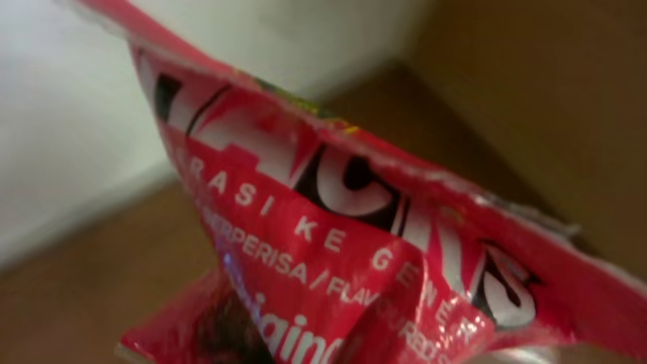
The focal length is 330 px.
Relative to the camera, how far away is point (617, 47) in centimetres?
33.8

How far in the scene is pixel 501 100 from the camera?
1.500 ft

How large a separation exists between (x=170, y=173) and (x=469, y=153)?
1.311 feet

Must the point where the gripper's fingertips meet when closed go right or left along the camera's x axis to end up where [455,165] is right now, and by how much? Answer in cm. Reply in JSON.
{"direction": "right", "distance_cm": 18.8}

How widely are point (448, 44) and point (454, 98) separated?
0.260 ft

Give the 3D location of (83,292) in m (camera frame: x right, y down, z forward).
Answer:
(-0.225, 0.106, 0.308)

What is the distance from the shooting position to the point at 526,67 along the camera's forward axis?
41.3cm

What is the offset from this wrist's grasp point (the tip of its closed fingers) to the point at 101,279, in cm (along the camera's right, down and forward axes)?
(-21.2, 6.1, 22.1)

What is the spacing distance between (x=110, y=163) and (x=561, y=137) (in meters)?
0.532

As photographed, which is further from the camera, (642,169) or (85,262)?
(642,169)

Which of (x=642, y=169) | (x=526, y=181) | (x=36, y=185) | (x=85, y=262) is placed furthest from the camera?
(x=526, y=181)

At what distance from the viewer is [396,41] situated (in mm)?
485

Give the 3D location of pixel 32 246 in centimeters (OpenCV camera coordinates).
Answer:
(-28.5, 6.5, 32.2)

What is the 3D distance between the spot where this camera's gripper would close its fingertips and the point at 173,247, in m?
0.291

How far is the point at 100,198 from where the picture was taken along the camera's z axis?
0.343 meters

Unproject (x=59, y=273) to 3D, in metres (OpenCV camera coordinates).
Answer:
(-0.251, 0.089, 0.312)

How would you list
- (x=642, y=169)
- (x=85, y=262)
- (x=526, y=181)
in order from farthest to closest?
(x=526, y=181) > (x=642, y=169) > (x=85, y=262)

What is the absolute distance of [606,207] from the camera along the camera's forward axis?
16.65 inches

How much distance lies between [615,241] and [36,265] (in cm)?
67.6

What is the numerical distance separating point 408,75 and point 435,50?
5.2 cm

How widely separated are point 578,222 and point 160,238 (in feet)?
1.779

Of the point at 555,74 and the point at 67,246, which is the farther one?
the point at 555,74

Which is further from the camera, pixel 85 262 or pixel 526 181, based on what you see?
pixel 526 181

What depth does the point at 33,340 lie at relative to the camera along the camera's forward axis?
0.937 feet

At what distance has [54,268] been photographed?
0.313m

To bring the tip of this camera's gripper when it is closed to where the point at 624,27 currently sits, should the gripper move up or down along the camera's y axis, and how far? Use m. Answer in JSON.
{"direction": "up", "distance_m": 0.189}

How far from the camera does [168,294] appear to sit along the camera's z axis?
0.319 metres
